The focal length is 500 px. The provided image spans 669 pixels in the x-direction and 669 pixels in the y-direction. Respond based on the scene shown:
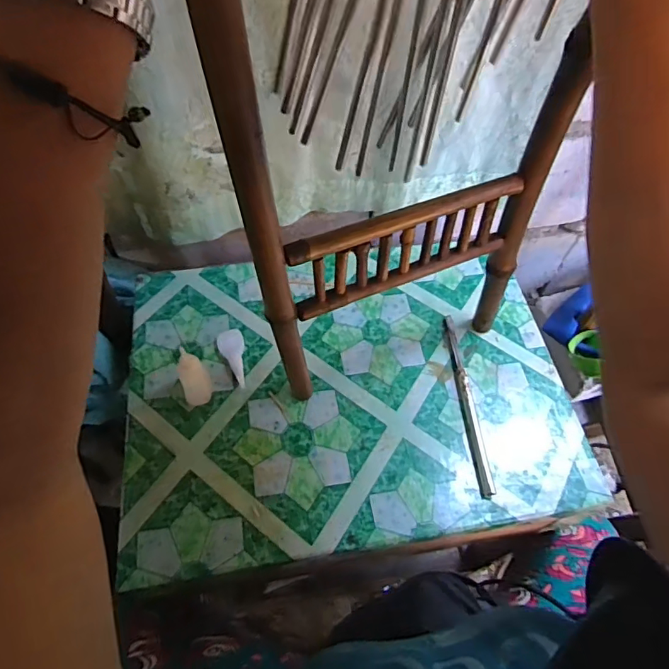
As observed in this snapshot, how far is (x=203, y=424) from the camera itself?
583 mm

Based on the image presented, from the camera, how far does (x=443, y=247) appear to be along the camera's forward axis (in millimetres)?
492

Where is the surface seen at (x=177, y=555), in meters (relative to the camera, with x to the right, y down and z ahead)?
(-0.162, 0.228, 0.513)

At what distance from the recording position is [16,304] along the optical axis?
17.9cm

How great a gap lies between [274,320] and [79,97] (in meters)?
0.32

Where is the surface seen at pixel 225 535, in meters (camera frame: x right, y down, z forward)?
(-0.116, 0.212, 0.526)

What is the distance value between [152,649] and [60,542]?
0.45 metres

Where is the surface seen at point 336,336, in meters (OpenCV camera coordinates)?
(0.002, 0.003, 0.655)

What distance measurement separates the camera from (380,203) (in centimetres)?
73.3

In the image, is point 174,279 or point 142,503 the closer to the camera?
point 142,503

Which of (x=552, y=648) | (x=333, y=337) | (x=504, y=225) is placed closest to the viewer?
(x=552, y=648)

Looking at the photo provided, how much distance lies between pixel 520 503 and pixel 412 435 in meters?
0.14

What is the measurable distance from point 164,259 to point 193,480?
37.5 centimetres

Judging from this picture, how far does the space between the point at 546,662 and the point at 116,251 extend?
724mm

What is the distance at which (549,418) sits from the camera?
602mm

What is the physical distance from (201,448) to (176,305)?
0.20 metres

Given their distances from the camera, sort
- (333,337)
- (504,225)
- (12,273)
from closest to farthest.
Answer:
(12,273) < (504,225) < (333,337)

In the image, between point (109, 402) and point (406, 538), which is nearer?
point (406, 538)

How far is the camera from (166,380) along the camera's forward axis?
2.015 ft

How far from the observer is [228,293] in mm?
685

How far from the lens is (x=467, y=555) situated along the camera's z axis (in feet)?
3.29

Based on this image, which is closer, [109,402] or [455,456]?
[455,456]

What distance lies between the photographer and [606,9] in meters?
0.25
